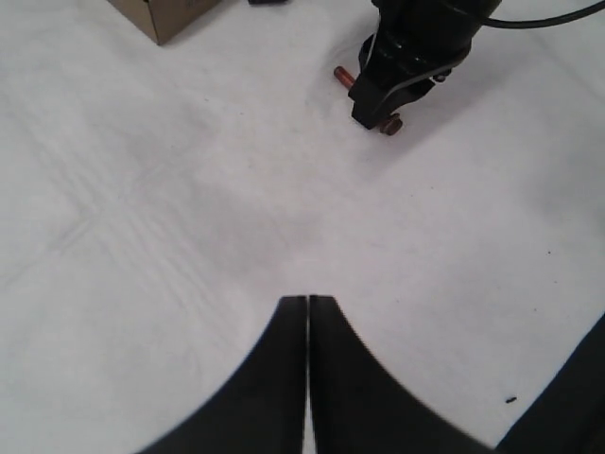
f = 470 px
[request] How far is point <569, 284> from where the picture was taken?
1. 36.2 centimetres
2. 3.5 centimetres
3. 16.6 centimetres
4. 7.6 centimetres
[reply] 1
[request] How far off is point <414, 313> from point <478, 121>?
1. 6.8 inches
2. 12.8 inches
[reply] 1
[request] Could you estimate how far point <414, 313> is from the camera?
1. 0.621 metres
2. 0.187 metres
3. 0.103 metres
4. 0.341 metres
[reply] 4
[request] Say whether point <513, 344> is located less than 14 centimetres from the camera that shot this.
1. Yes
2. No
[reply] 2
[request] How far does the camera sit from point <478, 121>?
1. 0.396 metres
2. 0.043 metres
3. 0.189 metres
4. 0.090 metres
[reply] 1
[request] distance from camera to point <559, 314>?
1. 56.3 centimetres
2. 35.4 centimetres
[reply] 2
